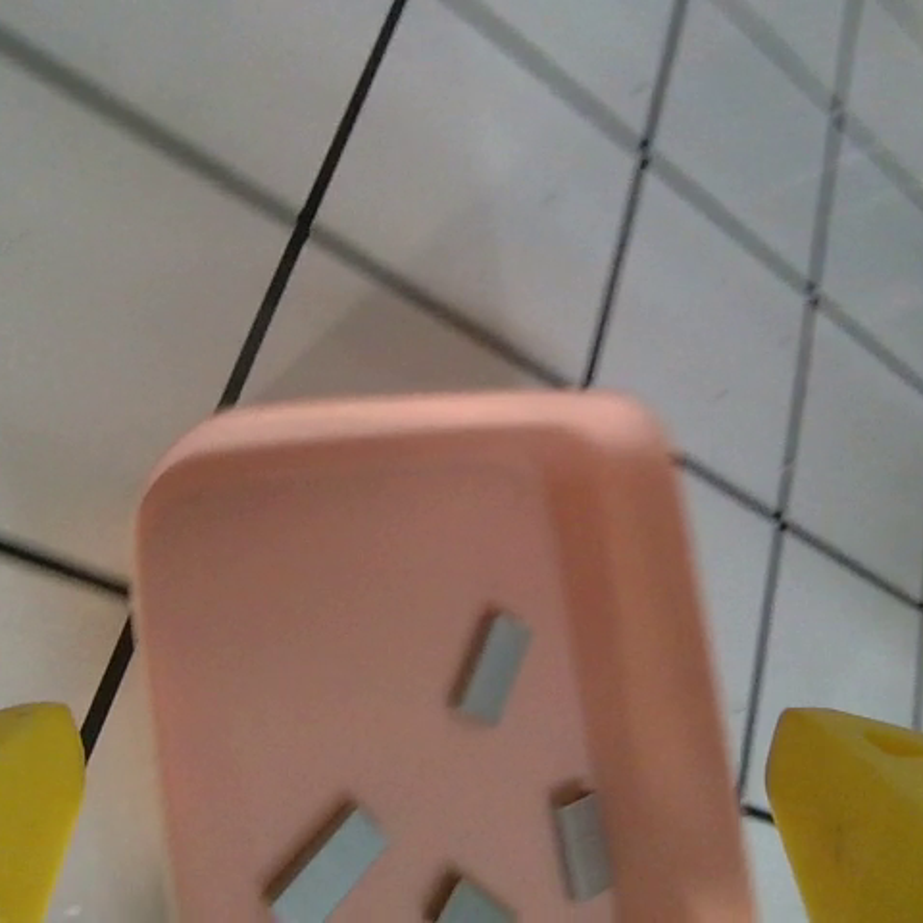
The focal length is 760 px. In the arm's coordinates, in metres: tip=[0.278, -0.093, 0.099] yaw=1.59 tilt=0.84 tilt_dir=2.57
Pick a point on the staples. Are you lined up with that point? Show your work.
Staples: at (491, 664)
Spot straight below the gripper: (214, 692)
Gap right in the image ≈ 0.072 m
Gap up in the image ≈ 0.004 m
Image right, in the arm's axes = (cos(yaw), sin(yaw)) = (cos(1.59), sin(1.59)) = (-0.019, 1.000)
Image up, in the arm's axes = (-sin(yaw), cos(yaw)) = (-1.000, -0.019)
Move = gap right × image right + gap up × image up = 0.072 × (-0.019, 1.000) + 0.004 × (-1.000, -0.019) = (-0.005, 0.072) m
Goal = tip + move = (0.278, -0.093) + (-0.005, 0.072) = (0.273, -0.021) m
Distance to move = √((-0.005)² + 0.072²) = 0.072 m
Lined up (within 0.02 m)? 0.072 ≥ 0.02, so no
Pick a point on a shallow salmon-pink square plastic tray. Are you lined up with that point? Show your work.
Shallow salmon-pink square plastic tray: at (360, 558)
Spot straight below the gripper: (214, 692)
Gap right in the image ≈ 0.035 m
Gap up in the image ≈ 0.030 m
Image right, in the arm's axes = (cos(yaw), sin(yaw)) = (cos(1.59), sin(1.59)) = (-0.019, 1.000)
Image up, in the arm's axes = (-sin(yaw), cos(yaw)) = (-1.000, -0.019)
Move = gap right × image right + gap up × image up = 0.035 × (-0.019, 1.000) + 0.030 × (-1.000, -0.019) = (-0.031, 0.034) m
Goal = tip + move = (0.278, -0.093) + (-0.031, 0.034) = (0.247, -0.059) m
Distance to move = √((-0.031)² + 0.034²) = 0.046 m
Lined up (within 0.02 m)? 0.046 ≥ 0.02, so no
